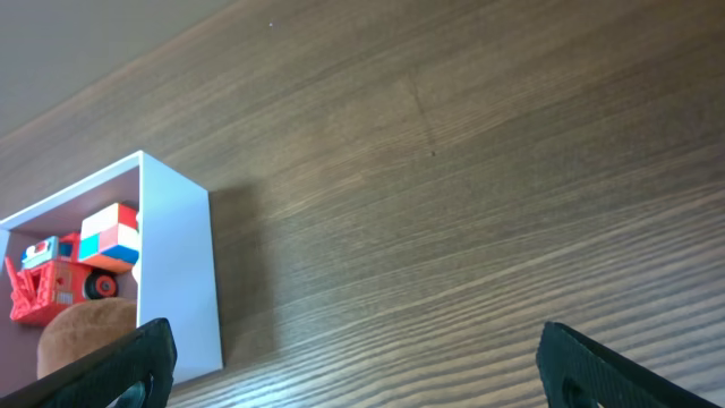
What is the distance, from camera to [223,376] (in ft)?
1.04

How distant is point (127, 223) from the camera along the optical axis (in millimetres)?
372

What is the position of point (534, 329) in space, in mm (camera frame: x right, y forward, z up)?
(123, 256, -89)

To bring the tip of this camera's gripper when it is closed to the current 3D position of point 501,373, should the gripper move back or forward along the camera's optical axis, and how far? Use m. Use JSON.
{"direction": "forward", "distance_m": 0.157}

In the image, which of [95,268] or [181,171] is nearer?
[95,268]

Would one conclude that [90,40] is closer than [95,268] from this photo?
No

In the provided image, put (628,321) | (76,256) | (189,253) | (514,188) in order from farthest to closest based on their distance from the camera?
(76,256) → (189,253) → (514,188) → (628,321)

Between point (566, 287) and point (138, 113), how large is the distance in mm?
560

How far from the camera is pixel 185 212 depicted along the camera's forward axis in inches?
13.96

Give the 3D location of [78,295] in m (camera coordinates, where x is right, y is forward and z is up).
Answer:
(-0.274, 0.356, -0.090)

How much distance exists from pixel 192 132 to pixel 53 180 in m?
0.24

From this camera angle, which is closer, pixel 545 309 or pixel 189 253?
pixel 545 309

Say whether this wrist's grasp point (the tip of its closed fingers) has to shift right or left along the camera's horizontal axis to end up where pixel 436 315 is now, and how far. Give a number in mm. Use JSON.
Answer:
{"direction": "right", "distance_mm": 60}

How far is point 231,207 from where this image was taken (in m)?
0.39

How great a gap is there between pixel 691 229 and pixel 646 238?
27mm

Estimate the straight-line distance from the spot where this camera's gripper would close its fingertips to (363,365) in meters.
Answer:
0.21

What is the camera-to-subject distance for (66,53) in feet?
1.80

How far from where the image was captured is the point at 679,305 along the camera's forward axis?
23.5 centimetres

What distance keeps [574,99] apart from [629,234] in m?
0.12

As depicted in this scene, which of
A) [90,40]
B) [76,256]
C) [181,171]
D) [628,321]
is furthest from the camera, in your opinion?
[90,40]

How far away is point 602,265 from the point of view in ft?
0.84

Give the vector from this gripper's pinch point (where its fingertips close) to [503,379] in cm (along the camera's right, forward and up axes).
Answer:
(9.9, 15.5, -8.6)

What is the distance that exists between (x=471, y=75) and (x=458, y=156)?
92mm

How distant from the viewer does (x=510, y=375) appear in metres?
0.25

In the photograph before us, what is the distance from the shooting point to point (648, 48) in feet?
1.01

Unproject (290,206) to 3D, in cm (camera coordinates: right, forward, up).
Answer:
(-6.8, 36.5, -0.4)

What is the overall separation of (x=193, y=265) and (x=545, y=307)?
295mm
